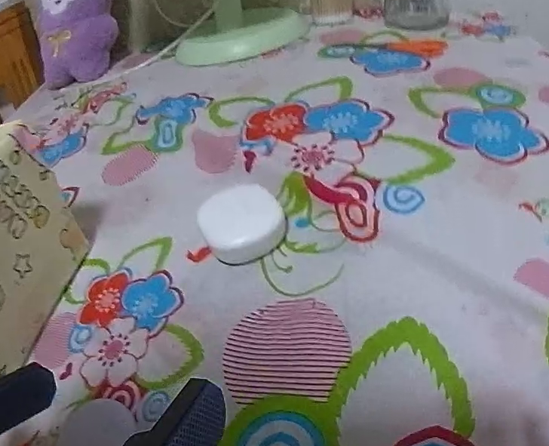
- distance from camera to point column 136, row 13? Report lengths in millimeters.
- Depth: 652 millimeters.
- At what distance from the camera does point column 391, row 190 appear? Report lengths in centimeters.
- That's 26.8 centimeters.
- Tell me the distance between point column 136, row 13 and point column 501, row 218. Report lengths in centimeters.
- Estimated: 63.3 centimeters.
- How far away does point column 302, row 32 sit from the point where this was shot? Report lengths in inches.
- That's 21.6 inches.
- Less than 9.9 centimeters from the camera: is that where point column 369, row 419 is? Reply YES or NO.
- NO
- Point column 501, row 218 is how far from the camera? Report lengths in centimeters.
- It's 23.2 centimeters away.
